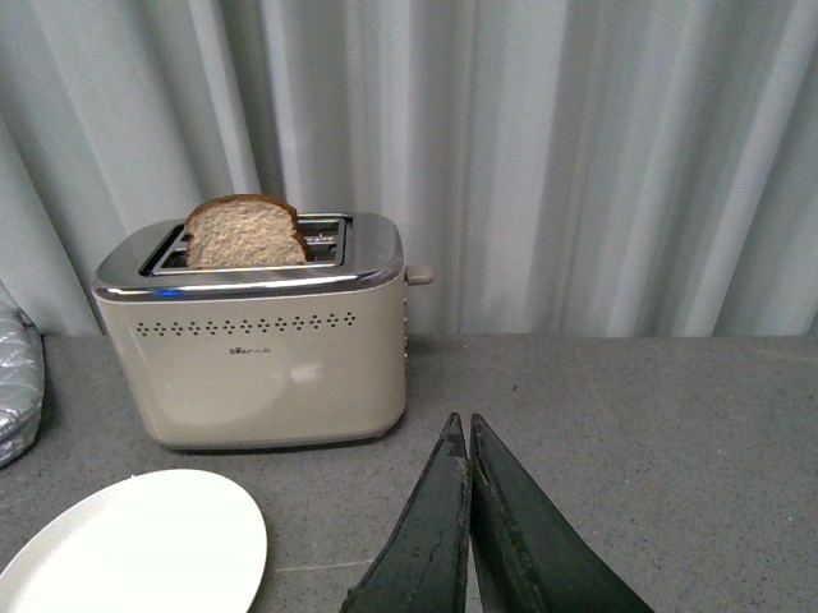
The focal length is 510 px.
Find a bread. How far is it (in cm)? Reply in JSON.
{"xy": [243, 230], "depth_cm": 41.8}
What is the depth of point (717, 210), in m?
0.58
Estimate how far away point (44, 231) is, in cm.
58.7
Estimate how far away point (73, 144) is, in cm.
56.1
